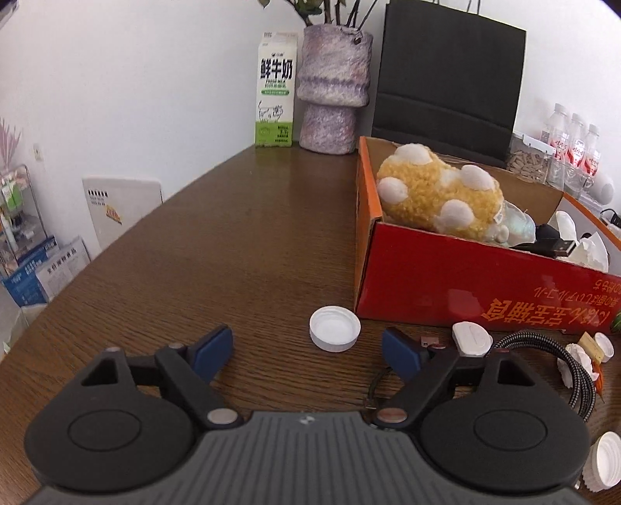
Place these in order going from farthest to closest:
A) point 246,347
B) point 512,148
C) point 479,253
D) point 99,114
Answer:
point 99,114 → point 512,148 → point 246,347 → point 479,253

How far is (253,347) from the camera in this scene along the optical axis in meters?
0.161

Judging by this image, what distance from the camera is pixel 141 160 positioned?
72.0cm

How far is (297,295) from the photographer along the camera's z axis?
200 mm

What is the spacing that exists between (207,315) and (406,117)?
1.448ft

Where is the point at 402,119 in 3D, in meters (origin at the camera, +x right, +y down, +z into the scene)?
(0.161, -0.239, 0.434)

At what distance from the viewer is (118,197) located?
814 millimetres

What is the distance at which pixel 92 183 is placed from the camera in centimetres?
80.9

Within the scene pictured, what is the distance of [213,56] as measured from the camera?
52.2 cm

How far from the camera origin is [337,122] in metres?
0.472

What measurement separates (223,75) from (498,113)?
57.6cm

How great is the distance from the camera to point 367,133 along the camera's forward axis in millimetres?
502

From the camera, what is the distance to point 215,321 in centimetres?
17.4

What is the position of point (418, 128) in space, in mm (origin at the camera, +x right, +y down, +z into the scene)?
(190, -225, 435)

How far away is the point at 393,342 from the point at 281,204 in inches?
8.89

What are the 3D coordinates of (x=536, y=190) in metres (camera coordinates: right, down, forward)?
(0.325, -0.098, 0.308)

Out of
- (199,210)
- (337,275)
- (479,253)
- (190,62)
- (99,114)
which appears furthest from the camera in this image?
(99,114)

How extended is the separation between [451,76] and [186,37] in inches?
23.38

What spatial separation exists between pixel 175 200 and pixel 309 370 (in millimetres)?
261

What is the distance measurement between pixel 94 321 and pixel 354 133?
0.501 metres

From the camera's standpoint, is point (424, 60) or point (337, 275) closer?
point (337, 275)

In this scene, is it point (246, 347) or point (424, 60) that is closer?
point (246, 347)

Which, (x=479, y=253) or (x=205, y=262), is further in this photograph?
(x=205, y=262)
